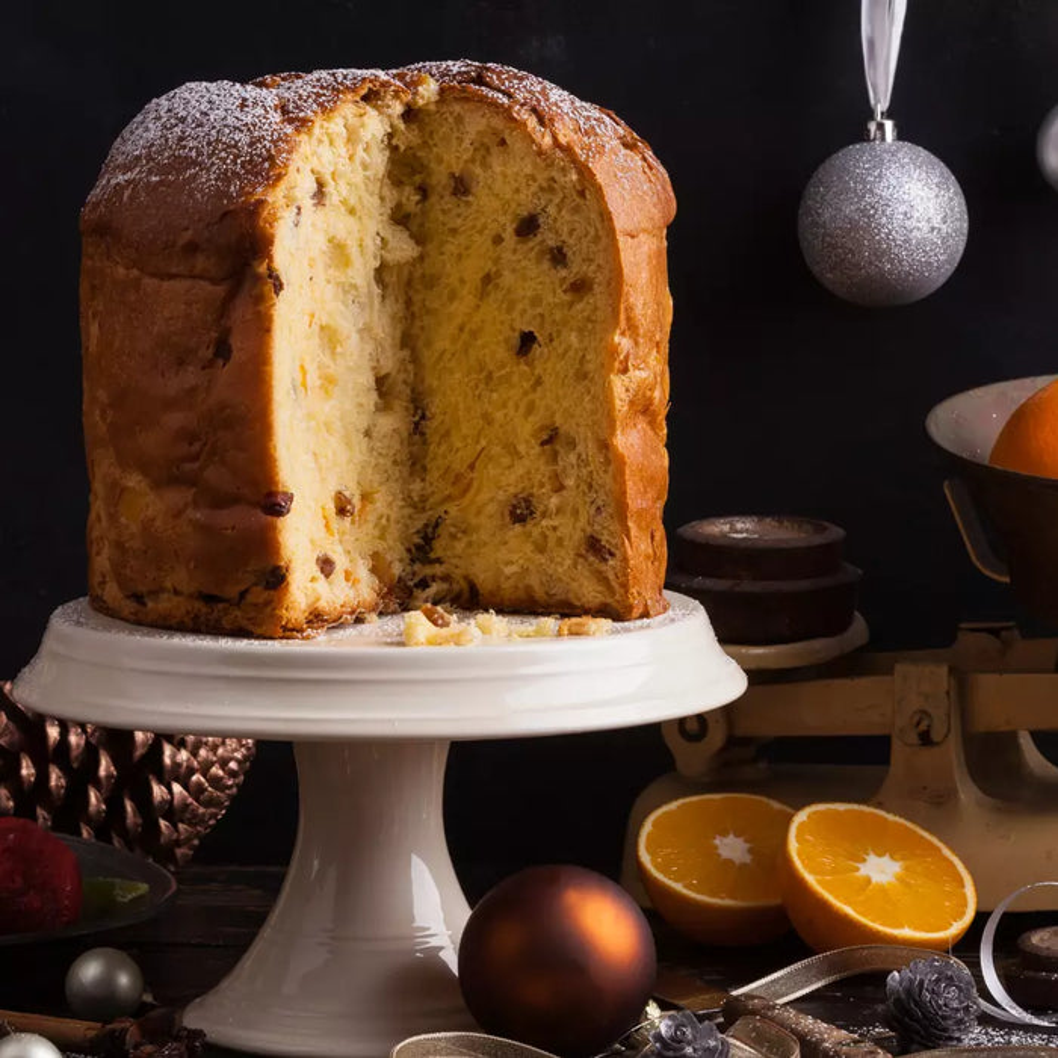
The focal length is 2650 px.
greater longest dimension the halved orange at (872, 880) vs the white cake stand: white cake stand
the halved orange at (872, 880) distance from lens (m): 1.012
